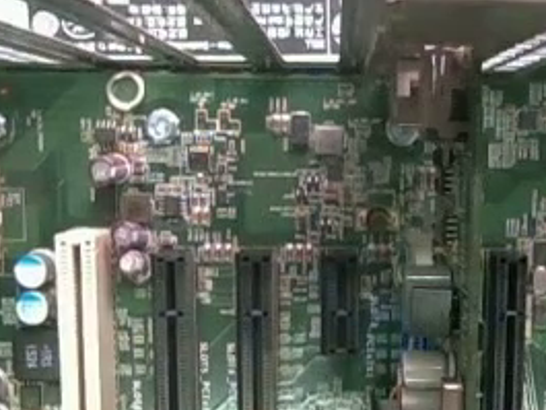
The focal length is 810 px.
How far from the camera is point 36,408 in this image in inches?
8.23

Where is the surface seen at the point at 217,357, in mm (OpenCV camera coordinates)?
(-14, 38, 205)

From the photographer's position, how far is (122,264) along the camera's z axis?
19.5 cm

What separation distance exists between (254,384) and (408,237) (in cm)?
5.4

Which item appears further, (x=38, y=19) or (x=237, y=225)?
(x=237, y=225)

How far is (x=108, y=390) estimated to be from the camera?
0.662 feet

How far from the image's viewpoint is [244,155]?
0.20 metres

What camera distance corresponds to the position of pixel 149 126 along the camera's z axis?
7.95 inches

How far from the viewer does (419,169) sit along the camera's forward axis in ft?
0.65

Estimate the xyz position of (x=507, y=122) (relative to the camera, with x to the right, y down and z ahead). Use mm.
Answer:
(58, -20, 196)

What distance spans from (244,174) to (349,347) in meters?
0.05

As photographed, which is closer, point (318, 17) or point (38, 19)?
point (38, 19)

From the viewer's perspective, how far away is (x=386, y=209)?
0.20m

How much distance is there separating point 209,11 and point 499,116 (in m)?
0.10

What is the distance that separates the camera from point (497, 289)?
7.60 inches

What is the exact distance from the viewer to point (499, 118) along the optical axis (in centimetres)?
19.6

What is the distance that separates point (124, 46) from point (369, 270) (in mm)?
79

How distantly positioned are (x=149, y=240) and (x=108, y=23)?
0.257ft

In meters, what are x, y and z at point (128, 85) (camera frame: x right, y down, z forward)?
(-0.034, -0.028, 0.202)
